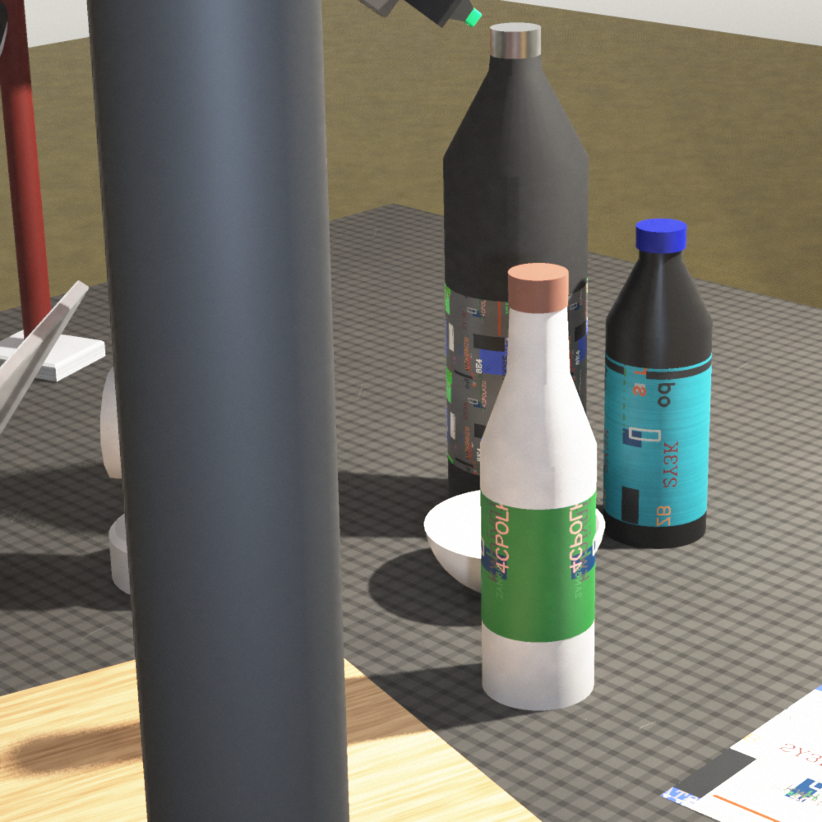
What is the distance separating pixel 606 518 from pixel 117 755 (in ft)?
1.235

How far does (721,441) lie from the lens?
1.418 meters

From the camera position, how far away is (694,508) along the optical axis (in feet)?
4.109

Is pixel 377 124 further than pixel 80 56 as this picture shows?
No

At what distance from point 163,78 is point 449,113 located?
4707 millimetres

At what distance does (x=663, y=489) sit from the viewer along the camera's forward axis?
123.9 centimetres

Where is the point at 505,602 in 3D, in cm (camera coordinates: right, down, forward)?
(4.9, 9.9, 105.3)

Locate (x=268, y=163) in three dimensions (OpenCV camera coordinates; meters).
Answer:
(-0.034, -0.060, 0.491)

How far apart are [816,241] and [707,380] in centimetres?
285.0

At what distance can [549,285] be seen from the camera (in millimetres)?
1002

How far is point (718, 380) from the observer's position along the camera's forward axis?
1532 millimetres

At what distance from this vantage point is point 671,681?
3.592ft

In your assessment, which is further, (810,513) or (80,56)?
(80,56)

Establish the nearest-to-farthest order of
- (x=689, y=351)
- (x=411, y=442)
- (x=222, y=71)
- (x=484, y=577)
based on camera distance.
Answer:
1. (x=222, y=71)
2. (x=484, y=577)
3. (x=689, y=351)
4. (x=411, y=442)

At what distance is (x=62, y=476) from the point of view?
4.538 ft

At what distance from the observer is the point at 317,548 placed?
1.756 feet

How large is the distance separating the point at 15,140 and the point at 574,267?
1.667 feet
